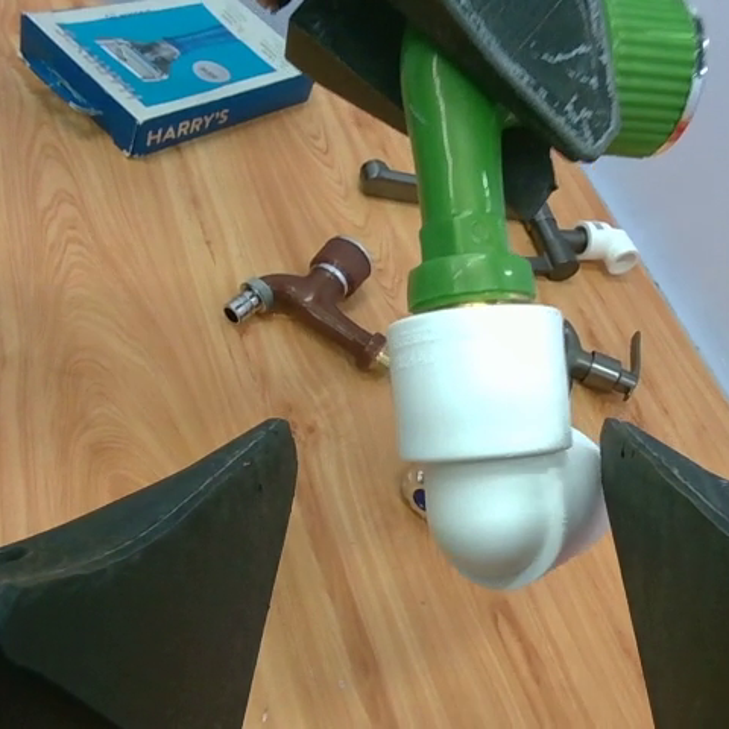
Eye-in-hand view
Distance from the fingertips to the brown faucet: 12 in.
